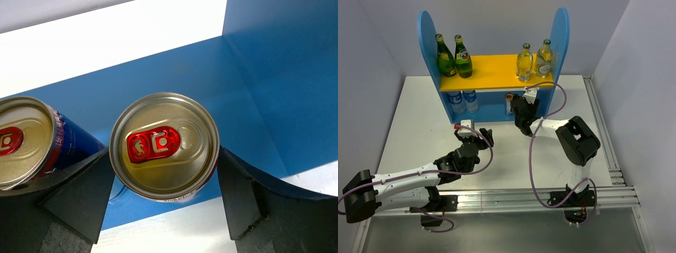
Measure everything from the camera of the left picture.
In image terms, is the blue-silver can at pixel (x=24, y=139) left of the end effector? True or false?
True
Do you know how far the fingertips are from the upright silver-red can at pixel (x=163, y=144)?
Around 1.5 in to the upright silver-red can at pixel (x=163, y=144).
